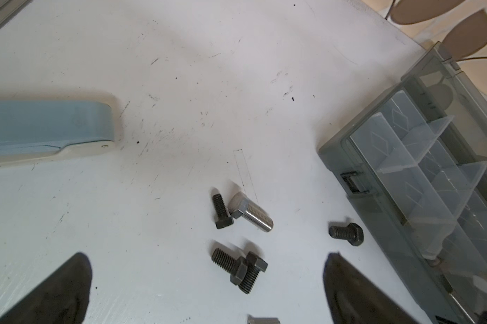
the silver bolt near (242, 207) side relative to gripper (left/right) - Right
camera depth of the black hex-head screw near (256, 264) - 233 mm
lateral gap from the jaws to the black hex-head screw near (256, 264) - 50 mm to the right
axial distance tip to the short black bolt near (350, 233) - 135 mm
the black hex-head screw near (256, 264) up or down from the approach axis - Down
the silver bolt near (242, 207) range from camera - 243 mm
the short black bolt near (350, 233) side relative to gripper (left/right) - Right
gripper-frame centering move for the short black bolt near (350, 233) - 171 mm to the right; 136 mm down
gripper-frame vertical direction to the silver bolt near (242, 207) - Down
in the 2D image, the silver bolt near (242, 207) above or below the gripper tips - Above
